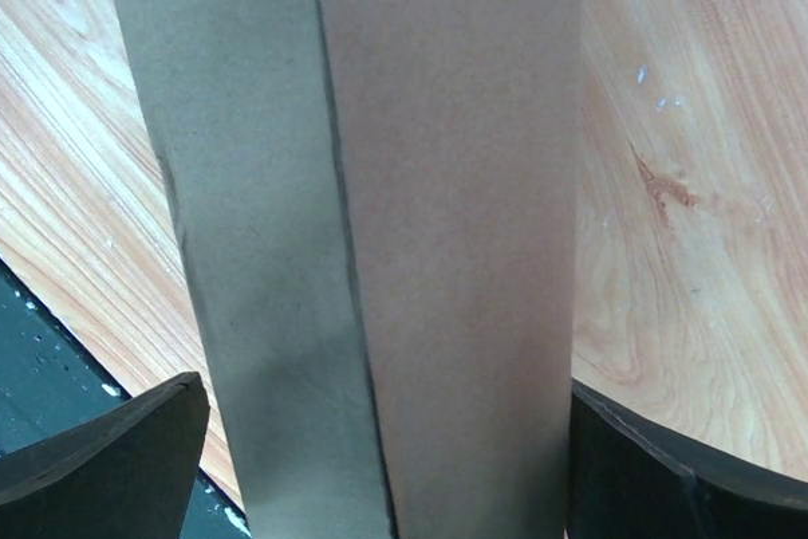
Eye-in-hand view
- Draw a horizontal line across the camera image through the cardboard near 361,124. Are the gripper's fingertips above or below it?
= below
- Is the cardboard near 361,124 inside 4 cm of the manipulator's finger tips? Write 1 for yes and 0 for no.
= 0
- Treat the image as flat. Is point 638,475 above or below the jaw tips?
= below
